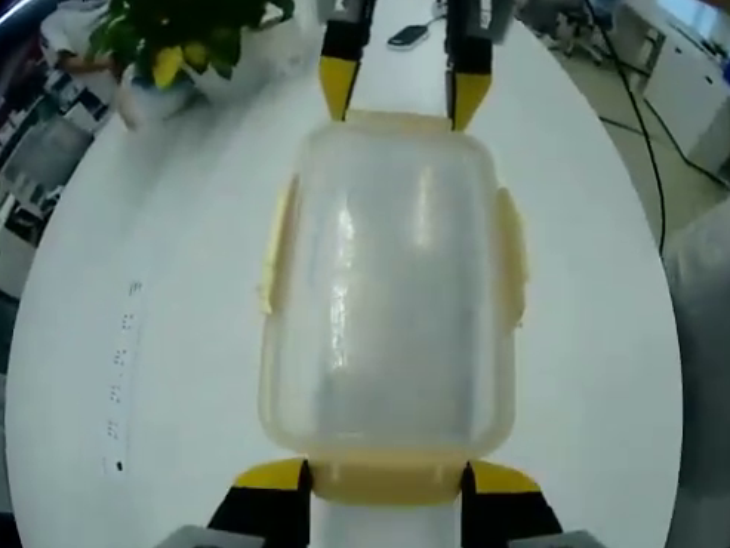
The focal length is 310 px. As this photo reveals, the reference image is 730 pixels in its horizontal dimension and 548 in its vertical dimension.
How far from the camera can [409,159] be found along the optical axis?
0.657 feet

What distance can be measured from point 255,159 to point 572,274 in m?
0.371

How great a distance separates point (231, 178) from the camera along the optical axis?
1.151 ft

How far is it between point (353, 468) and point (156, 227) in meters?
0.396

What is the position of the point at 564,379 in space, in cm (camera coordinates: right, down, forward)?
(15.7, 7.9, 19.9)

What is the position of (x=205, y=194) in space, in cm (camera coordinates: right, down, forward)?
(-20.1, -10.5, 34.9)

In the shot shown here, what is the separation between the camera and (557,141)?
305 mm

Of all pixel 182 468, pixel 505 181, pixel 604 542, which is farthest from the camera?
pixel 505 181

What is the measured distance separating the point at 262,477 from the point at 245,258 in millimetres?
243

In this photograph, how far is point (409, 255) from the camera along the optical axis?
180 millimetres

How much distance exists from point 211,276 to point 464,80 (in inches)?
10.94

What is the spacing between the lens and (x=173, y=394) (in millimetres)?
245

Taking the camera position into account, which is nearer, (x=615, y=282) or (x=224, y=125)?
(x=615, y=282)

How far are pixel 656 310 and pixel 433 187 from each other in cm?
25.2

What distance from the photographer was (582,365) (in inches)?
7.88

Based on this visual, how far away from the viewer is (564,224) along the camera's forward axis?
0.840 feet

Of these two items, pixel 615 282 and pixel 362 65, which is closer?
pixel 615 282

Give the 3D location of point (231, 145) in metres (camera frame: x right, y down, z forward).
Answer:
(-0.186, -0.183, 0.384)

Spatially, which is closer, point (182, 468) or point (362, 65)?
point (182, 468)

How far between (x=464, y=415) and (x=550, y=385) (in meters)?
0.105

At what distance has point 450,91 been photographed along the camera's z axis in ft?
0.488

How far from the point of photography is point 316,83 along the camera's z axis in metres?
0.421

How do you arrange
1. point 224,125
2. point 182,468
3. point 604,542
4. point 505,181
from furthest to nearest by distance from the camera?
point 224,125 > point 505,181 > point 182,468 > point 604,542
